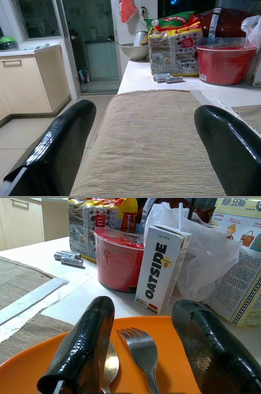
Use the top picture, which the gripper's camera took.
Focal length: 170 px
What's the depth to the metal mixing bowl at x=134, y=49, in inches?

About 25.9 in

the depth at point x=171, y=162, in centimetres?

About 17.4 cm

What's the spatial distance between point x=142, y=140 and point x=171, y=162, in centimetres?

About 5.1 cm

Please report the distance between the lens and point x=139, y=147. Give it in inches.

About 7.9 in

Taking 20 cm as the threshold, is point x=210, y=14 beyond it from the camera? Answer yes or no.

Yes

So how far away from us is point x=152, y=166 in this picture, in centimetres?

About 17.3 cm

